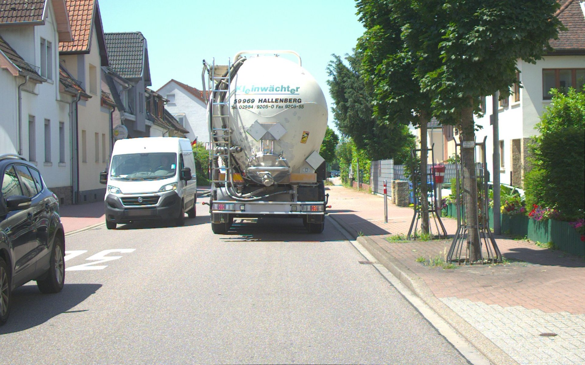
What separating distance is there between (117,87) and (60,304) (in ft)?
145

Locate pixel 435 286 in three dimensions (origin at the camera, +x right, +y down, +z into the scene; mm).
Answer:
(1709, 1262, 12321)

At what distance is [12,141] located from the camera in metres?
33.3

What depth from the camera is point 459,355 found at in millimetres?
8271

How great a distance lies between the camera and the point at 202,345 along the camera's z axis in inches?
347

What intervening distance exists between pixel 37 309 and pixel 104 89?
36.9m

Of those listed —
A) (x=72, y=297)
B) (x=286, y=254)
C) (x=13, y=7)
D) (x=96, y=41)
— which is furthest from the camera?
(x=96, y=41)

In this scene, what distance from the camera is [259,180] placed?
2123cm

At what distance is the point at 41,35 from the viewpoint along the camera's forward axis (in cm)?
3591

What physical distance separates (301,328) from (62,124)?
99.5 ft

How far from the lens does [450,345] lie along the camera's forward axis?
8792 mm

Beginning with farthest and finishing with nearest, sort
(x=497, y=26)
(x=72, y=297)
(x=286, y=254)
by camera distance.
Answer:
(x=286, y=254) → (x=497, y=26) → (x=72, y=297)

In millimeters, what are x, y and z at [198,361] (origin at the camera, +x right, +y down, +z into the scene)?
(-712, 1408, 8063)

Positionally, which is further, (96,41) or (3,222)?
(96,41)

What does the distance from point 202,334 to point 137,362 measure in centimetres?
139

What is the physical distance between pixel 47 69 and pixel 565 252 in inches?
961

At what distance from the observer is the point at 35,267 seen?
11124mm

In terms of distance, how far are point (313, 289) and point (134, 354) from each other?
4.74 meters

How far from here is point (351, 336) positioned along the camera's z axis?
922 centimetres

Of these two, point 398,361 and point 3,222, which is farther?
point 3,222

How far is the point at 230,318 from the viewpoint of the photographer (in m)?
10.4

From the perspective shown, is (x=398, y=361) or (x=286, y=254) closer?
(x=398, y=361)

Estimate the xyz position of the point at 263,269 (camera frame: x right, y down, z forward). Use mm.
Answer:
(-395, 1326, 15362)
